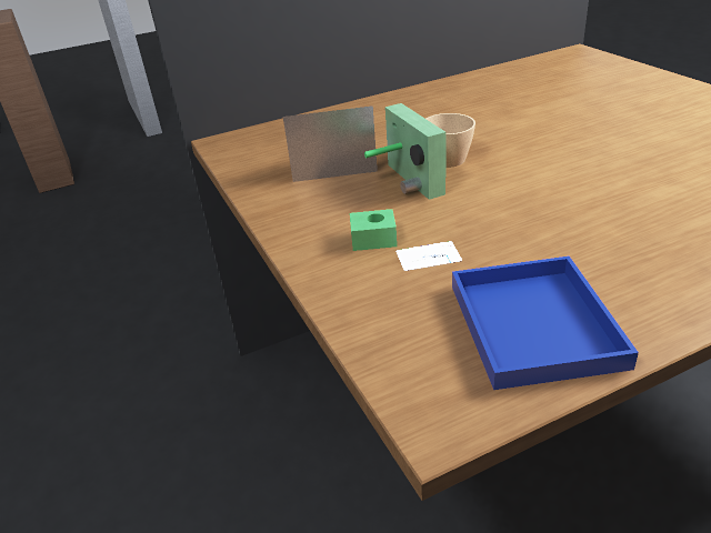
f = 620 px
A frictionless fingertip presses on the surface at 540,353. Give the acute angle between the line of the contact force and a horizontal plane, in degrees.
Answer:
Roughly 90°
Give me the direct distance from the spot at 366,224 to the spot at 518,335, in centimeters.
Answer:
Roughly 29 cm
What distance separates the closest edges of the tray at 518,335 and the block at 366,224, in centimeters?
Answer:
Roughly 13 cm
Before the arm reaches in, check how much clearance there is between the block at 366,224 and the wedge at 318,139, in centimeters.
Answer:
Roughly 20 cm
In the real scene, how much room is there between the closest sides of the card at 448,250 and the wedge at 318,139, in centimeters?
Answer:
Roughly 27 cm
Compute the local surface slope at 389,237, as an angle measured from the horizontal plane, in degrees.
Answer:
Roughly 90°
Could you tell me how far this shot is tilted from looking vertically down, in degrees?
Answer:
Roughly 55°
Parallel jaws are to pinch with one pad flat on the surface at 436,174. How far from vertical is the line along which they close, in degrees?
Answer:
Roughly 90°
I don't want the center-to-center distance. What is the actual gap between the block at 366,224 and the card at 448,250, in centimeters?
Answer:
Roughly 1 cm
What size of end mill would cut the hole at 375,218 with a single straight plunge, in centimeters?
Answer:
Roughly 3 cm
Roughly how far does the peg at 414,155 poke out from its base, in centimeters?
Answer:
Roughly 1 cm
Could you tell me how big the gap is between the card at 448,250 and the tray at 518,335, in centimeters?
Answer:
Roughly 6 cm
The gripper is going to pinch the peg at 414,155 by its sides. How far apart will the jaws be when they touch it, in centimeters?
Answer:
Roughly 3 cm
